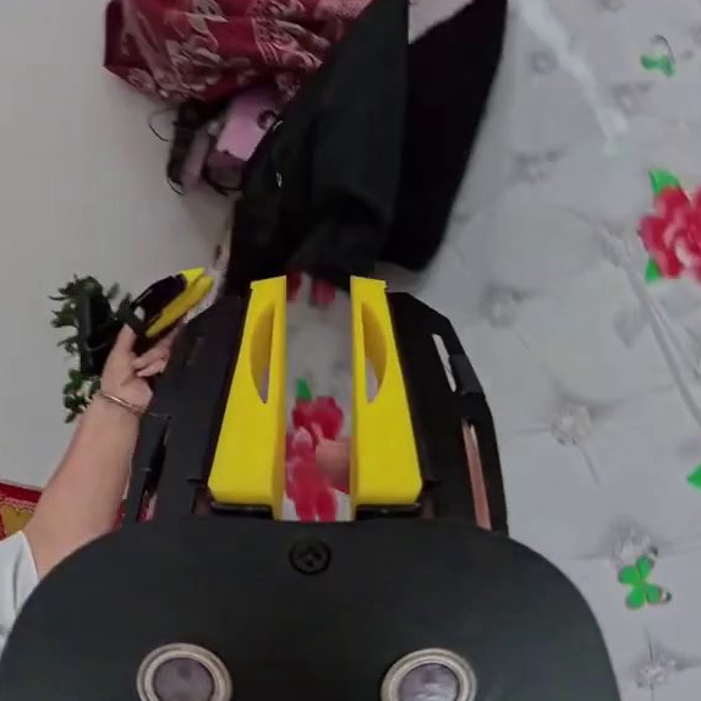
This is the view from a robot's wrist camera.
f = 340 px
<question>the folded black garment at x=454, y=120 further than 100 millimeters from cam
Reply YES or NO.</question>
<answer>YES</answer>
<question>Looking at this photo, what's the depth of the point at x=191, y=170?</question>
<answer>788 millimeters</answer>
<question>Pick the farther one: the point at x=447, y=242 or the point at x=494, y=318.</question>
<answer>the point at x=447, y=242</answer>
